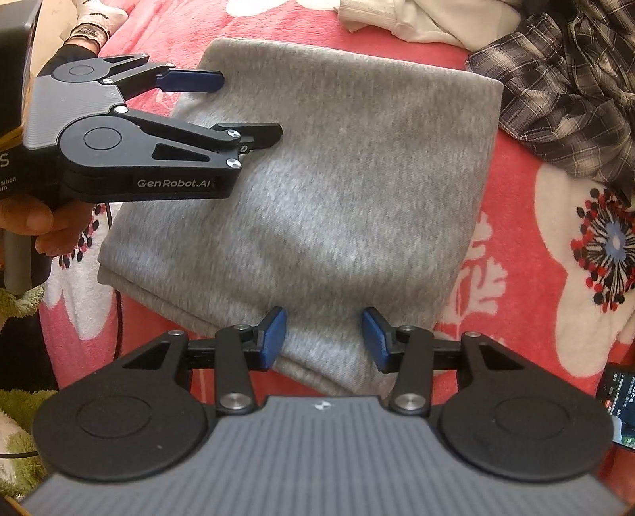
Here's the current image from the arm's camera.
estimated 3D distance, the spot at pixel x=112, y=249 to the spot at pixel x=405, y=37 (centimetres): 30.7
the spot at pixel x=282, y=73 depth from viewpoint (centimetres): 16.3
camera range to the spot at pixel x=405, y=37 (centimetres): 22.0
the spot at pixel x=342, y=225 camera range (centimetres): 15.1
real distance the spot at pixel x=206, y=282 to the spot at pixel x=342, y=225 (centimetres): 8.0
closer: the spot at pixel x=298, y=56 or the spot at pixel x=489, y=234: spot at pixel x=298, y=56
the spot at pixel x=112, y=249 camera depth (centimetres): 17.4
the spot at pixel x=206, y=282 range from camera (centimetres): 15.5
